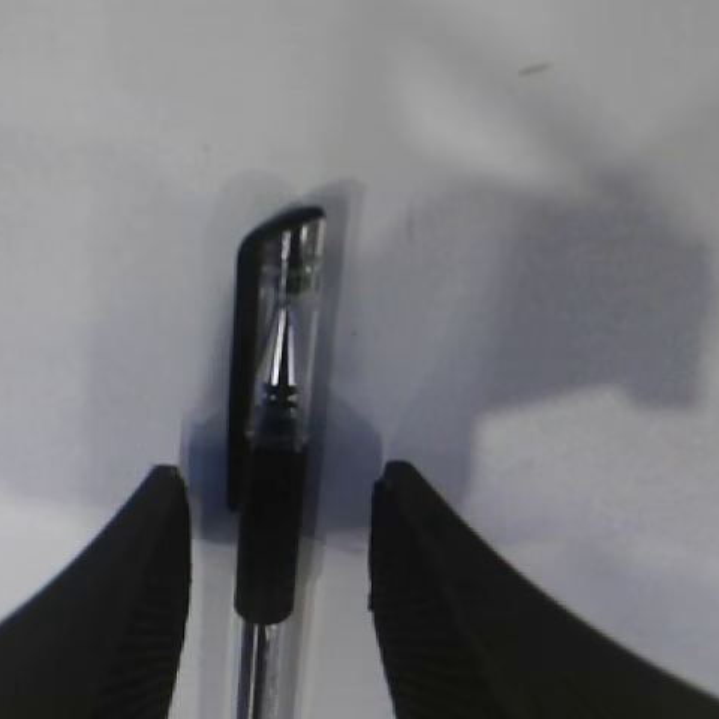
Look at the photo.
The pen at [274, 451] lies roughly 0.8 cm from the fingertips.
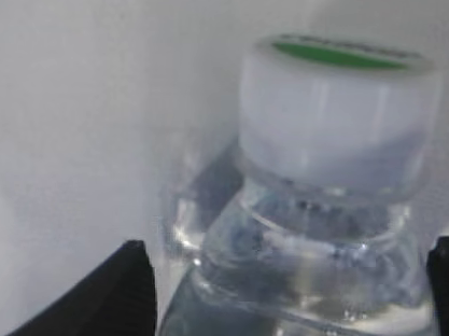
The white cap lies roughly 3.6 cm from the fingertips.
